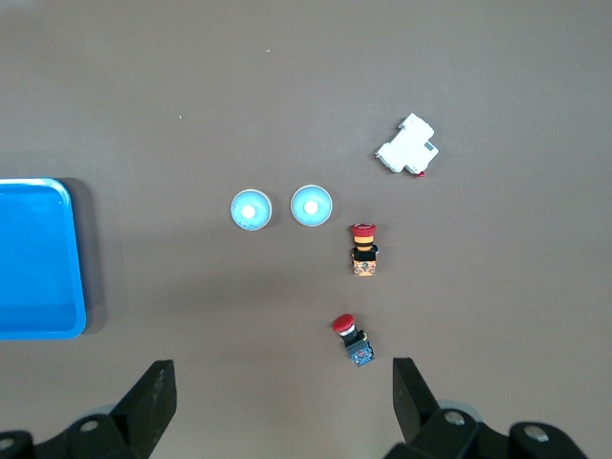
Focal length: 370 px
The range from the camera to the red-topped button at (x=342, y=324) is 581 mm.
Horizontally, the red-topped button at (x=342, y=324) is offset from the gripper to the right.
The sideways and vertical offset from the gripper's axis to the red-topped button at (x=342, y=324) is 69 mm right and 135 mm down.
